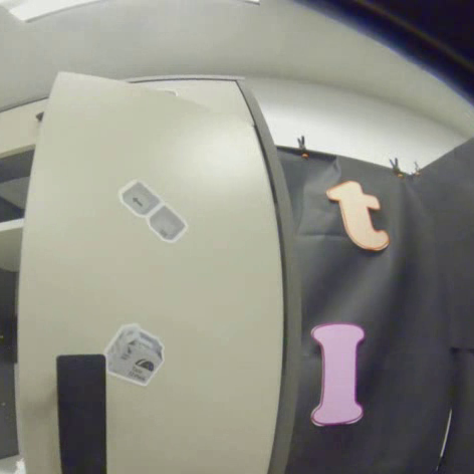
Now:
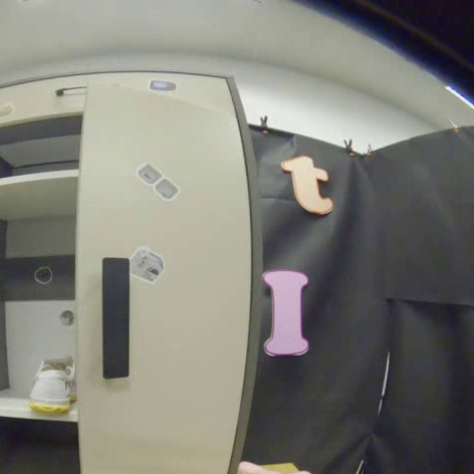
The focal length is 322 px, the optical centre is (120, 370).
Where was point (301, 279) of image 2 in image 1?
[357, 333]
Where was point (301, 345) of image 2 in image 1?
[354, 412]
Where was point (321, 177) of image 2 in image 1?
[372, 205]
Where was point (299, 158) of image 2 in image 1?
[345, 183]
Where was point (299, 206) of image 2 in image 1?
[351, 242]
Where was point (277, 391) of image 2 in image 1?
[323, 461]
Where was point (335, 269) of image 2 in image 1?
[395, 317]
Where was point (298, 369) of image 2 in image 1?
[349, 436]
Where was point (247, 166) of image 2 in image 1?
[275, 191]
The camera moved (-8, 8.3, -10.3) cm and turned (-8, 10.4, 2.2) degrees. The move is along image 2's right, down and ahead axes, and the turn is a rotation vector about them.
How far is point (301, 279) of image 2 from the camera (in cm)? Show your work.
Same point in image 1: (357, 333)
Lens distortion: too large to triangulate
Depth ≈ 90.0 cm
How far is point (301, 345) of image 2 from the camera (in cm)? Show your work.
Same point in image 1: (354, 412)
Lens distortion: too large to triangulate
Depth ≈ 94.4 cm
